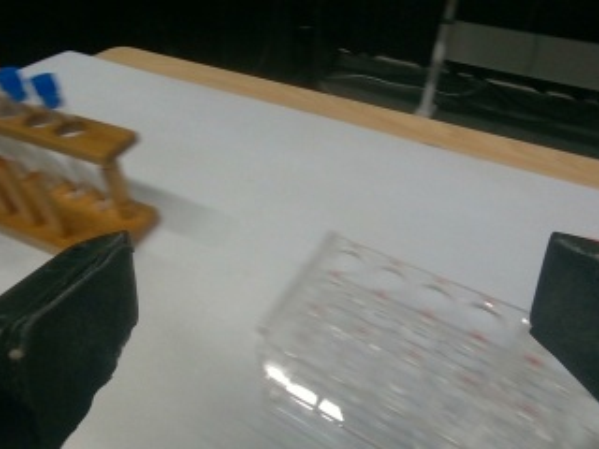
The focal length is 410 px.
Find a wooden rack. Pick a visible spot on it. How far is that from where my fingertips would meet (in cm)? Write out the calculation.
Where the fingertips would meet: at (323, 247), depth ≈ 11.2 cm
Wooden rack: at (51, 210), depth ≈ 28.6 cm
Ahead = object depth - fingertip depth = 28.6 - 11.2 = 17.4 cm
Right of the fingertips ≈ -17.8 cm
Down from the fingertips ≈ -1.6 cm
Total distance = √(ahead² + right² + down²) = √(17.4² + (-17.8)² + (-1.6)²) = 24.9 cm
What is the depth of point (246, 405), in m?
0.231
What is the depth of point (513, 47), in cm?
148.4
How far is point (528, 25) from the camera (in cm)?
159.3
